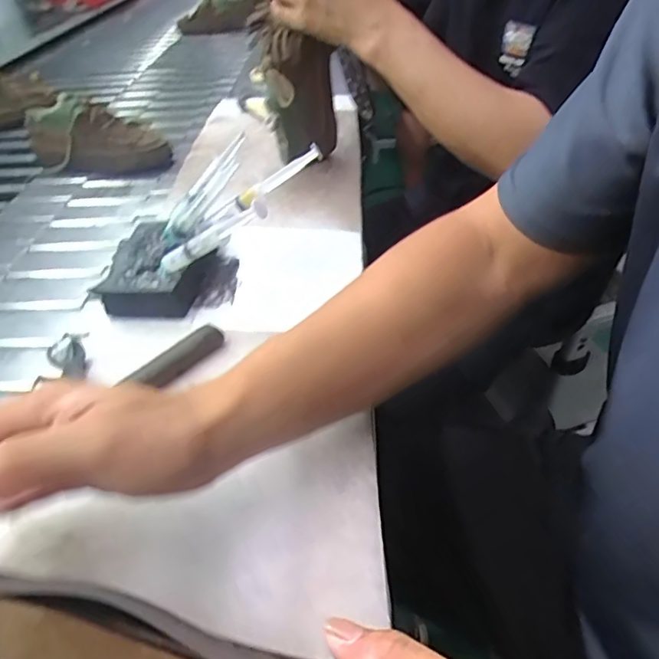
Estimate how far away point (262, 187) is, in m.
0.480
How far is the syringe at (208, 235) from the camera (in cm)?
44.2
